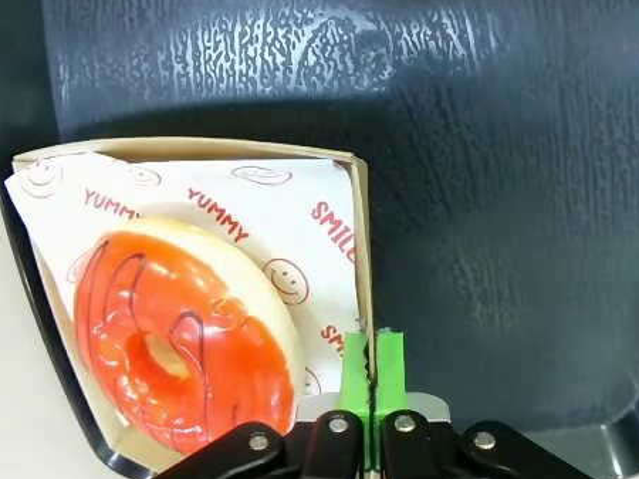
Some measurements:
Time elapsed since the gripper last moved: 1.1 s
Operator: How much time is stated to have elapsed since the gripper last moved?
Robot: The stated elapsed time is 1.1 s.
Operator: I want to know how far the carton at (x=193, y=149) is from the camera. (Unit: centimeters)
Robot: 15.7
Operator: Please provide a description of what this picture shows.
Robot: A gripper with green-covered jaws is positioned at the edge of a cardboard box that holds a donut with orange-red icing, and the box sits on a dark, textured tray.
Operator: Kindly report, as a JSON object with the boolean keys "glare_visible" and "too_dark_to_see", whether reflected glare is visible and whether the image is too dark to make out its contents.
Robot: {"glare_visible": true, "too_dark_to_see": false}
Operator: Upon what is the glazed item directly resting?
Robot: Printed white paper
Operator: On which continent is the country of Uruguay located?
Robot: South America
